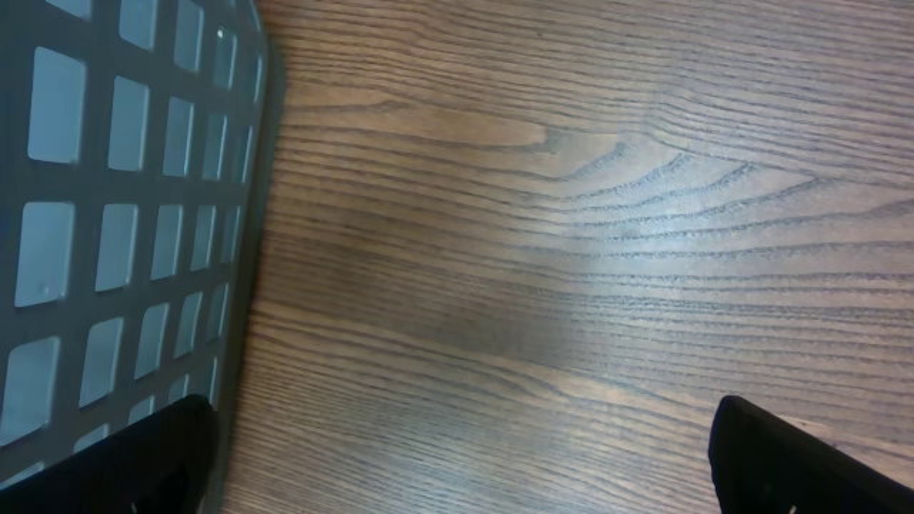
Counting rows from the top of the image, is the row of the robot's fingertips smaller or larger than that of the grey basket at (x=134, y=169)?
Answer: larger
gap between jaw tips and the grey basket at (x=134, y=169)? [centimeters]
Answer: 12.6
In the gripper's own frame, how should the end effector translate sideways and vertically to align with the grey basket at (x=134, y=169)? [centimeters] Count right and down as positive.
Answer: -10.0, -3.4
